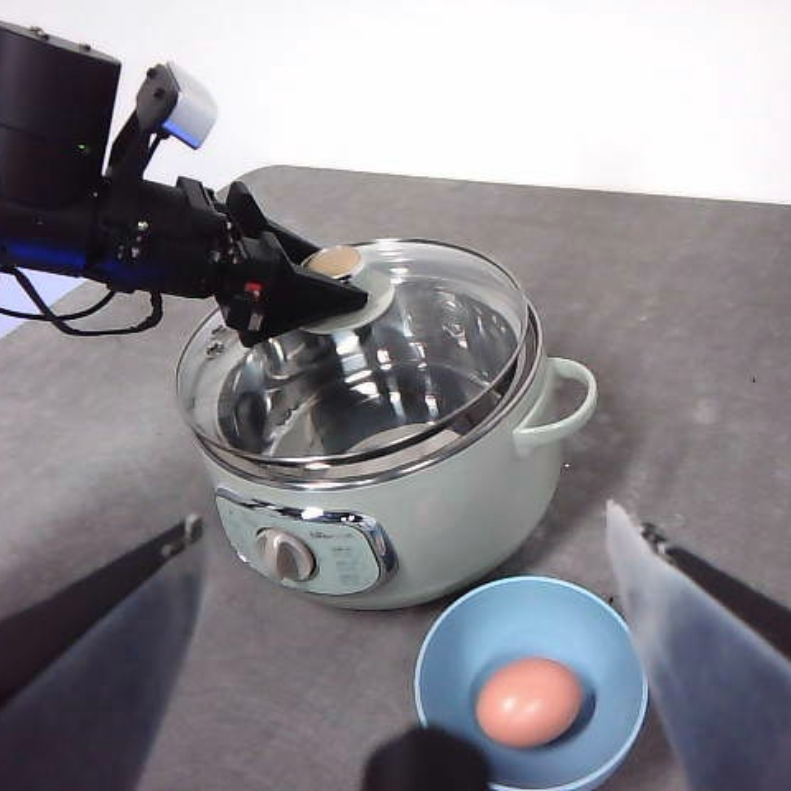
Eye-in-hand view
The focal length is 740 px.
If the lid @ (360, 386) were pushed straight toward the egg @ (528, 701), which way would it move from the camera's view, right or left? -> Right.
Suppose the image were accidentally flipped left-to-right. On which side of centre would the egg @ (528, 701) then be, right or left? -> Left.
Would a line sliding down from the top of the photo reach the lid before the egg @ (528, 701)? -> Yes.
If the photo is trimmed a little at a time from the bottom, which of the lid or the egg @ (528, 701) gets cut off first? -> The egg.
